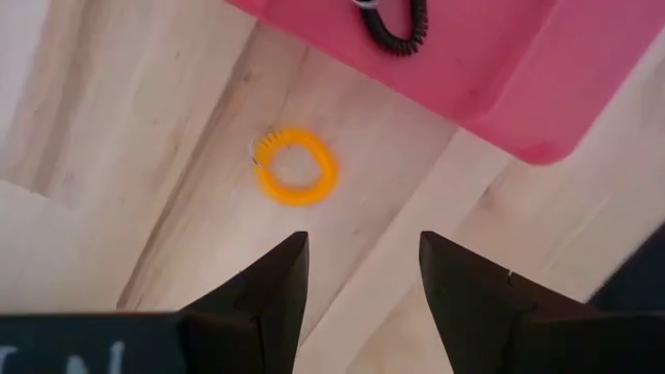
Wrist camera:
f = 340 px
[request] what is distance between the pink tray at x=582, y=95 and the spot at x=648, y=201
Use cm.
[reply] 16.2 cm
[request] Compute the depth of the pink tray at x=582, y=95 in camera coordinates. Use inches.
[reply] 6.6 in
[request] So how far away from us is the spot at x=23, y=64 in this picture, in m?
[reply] 0.183 m
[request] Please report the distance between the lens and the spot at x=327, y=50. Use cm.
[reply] 19.6 cm
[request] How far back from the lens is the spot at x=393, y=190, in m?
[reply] 0.232 m
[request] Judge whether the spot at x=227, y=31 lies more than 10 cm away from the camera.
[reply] yes
